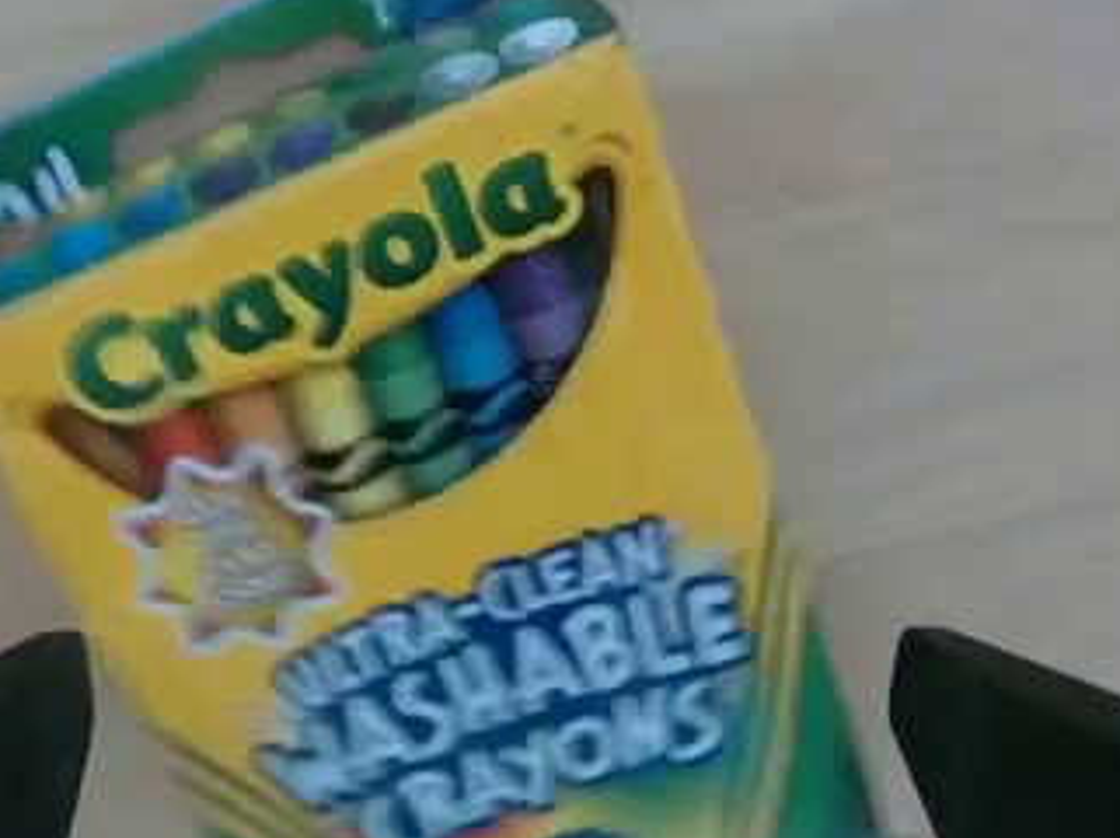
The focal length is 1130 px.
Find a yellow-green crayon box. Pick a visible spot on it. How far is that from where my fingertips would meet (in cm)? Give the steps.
Where the fingertips would meet: pixel (500, 685), depth ≈ 11.0 cm
Yellow-green crayon box: pixel (343, 371), depth ≈ 11.3 cm
Forward = object depth - fingertip depth = 11.3 - 11.0 = 0.3 cm
Right of the fingertips ≈ -1.5 cm
Down from the fingertips ≈ -3.1 cm
Total distance = √(forward² + right² + down²) = √(0.3² + (-1.5)² + (-3.1)²) = 3.5 cm
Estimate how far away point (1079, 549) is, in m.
0.157
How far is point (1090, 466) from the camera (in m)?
0.153
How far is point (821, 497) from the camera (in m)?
0.151
